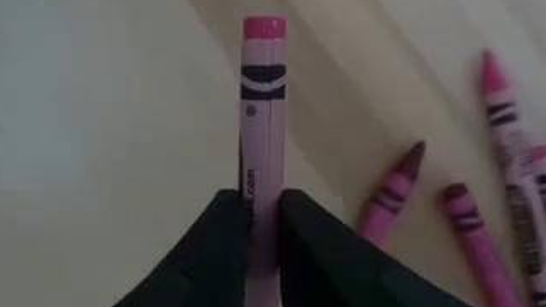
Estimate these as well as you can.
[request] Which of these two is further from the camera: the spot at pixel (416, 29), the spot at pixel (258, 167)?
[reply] The spot at pixel (416, 29).
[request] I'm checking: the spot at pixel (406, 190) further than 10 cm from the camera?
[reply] Yes.
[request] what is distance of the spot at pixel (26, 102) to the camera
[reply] 16.0 cm.
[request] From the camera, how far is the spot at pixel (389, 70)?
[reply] 18.4 cm.
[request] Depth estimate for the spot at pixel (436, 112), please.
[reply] 18.7 cm.
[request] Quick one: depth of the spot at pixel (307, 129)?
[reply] 17.8 cm.
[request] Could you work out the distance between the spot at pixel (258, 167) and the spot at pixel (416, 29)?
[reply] 10.4 cm.
